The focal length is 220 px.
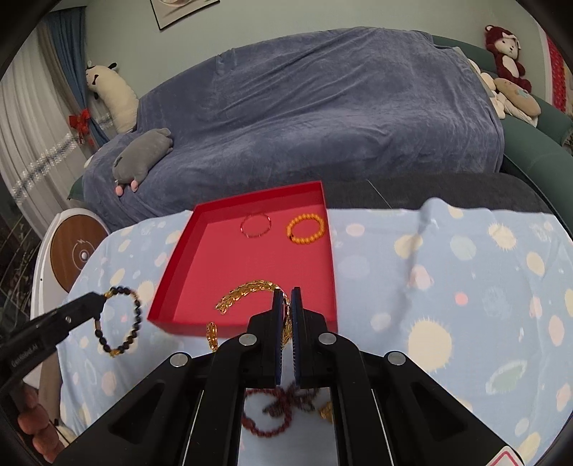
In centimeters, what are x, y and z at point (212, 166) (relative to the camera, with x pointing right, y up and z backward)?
(-30.7, 30.5, -84.2)

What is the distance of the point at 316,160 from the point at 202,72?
1043mm

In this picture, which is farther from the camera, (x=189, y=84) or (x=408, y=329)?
(x=189, y=84)

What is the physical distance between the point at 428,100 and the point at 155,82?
1.786 metres

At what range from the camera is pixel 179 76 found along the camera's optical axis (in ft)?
3.454

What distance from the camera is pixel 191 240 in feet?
1.208

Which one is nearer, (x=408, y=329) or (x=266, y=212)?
(x=408, y=329)

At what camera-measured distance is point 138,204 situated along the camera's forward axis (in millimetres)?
926

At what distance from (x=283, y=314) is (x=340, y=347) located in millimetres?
37

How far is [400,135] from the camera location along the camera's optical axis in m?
0.700

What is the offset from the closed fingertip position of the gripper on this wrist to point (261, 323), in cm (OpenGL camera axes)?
(-1.3, 0.1, 3.7)

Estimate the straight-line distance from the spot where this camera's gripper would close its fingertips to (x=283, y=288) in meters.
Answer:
0.159

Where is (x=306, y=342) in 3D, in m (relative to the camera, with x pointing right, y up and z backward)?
(0.007, -0.039, -0.079)

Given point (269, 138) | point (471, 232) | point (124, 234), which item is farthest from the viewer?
point (269, 138)

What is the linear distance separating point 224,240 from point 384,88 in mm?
1060

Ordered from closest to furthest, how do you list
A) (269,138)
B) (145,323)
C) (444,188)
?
(145,323) < (444,188) < (269,138)

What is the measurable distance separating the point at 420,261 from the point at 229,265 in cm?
27.5

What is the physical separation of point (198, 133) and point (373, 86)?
1005 mm

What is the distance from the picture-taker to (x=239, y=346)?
0.074m

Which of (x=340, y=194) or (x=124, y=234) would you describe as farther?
(x=124, y=234)

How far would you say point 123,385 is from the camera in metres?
0.213

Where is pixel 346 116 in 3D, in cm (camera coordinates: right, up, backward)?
(25.3, 53.7, -82.6)

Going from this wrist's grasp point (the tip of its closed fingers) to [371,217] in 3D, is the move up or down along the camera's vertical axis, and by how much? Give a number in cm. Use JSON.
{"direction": "up", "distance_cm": 7.6}

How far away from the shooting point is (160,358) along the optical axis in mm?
245

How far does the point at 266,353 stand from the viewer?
74 millimetres

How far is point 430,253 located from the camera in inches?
9.81

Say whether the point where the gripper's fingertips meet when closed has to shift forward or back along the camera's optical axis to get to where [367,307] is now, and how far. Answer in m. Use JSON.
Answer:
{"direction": "forward", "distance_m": 0.111}
